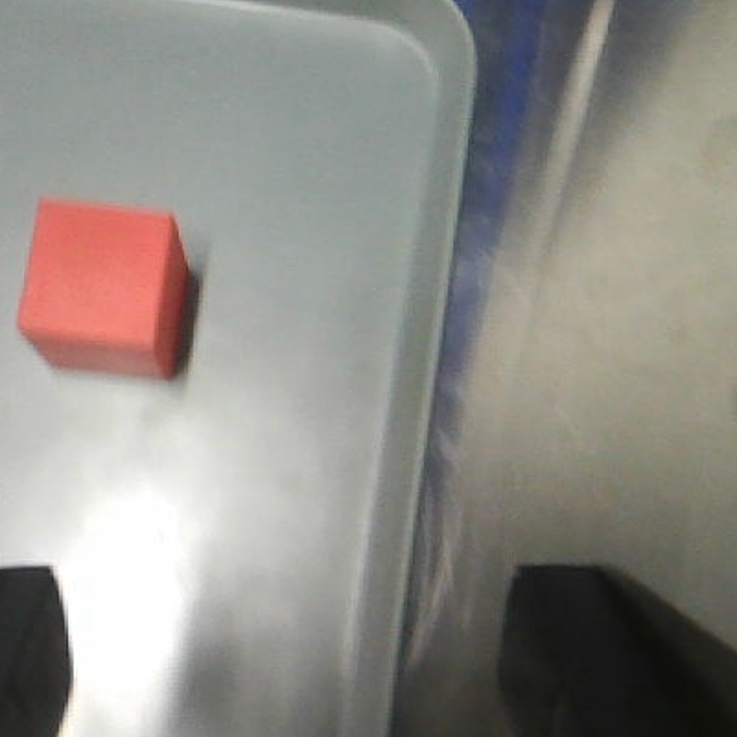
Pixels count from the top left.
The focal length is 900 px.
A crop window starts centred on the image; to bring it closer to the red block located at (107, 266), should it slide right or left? left
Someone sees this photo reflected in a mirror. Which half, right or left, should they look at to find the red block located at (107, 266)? right
